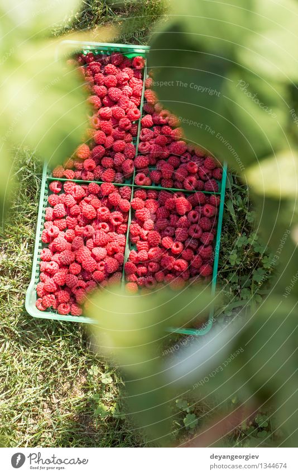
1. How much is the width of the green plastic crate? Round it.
That'd be about 0.30 meters.
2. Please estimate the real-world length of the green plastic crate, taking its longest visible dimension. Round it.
0.46 meters, roughly.
